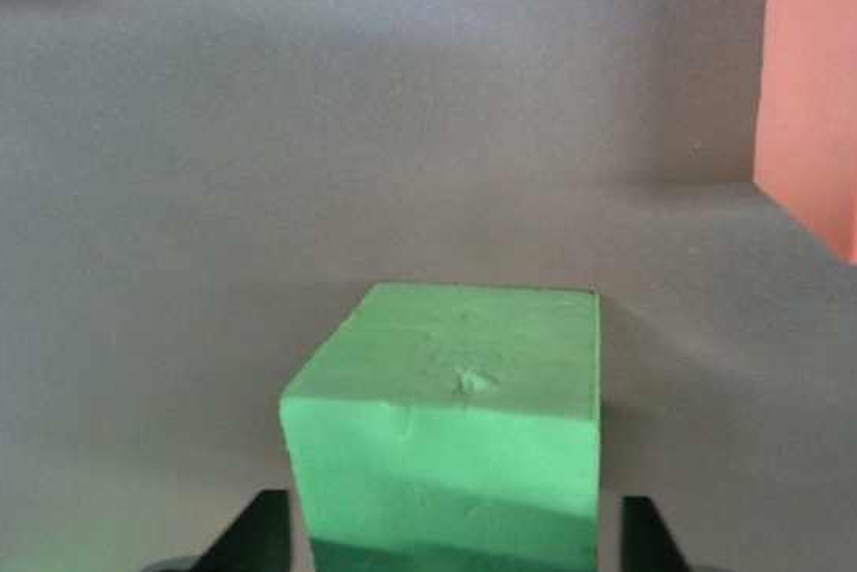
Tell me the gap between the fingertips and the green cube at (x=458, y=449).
I'd put it at 2.7 in.

